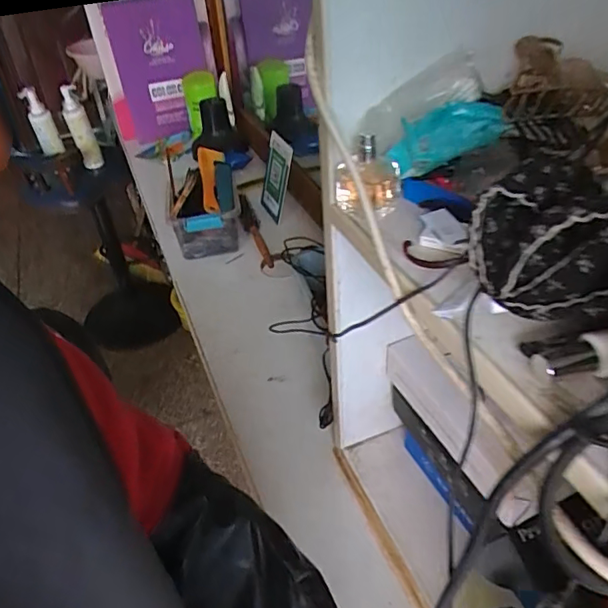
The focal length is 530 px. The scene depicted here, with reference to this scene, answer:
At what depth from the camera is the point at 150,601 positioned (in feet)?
0.654

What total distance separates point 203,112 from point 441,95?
4.054ft

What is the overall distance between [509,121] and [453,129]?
0.043m

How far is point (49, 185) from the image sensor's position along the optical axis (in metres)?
1.615

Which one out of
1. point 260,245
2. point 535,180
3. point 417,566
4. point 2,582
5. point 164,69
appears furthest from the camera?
point 164,69

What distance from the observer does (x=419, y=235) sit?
0.396m

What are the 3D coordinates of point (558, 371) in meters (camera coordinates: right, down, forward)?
(0.132, 0.035, 0.273)

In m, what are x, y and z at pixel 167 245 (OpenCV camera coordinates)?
(-0.290, -0.126, 1.118)

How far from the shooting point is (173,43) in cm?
160.6

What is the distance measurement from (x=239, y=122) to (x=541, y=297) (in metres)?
1.539

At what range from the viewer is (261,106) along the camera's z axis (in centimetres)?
159.6

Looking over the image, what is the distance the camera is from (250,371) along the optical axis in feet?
2.717

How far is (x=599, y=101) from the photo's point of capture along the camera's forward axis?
1.321 ft

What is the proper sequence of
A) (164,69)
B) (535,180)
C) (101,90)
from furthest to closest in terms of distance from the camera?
(101,90)
(164,69)
(535,180)

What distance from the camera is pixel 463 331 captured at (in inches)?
12.62

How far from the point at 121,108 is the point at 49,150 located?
0.260 m

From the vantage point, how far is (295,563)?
355mm

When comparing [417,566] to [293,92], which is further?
[293,92]

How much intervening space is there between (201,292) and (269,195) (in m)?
0.323

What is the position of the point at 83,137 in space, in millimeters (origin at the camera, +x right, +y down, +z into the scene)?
(-714, -539, 1697)

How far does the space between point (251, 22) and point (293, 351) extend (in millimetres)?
1387

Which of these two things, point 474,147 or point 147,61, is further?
point 147,61

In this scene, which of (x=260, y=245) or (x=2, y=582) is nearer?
(x=2, y=582)
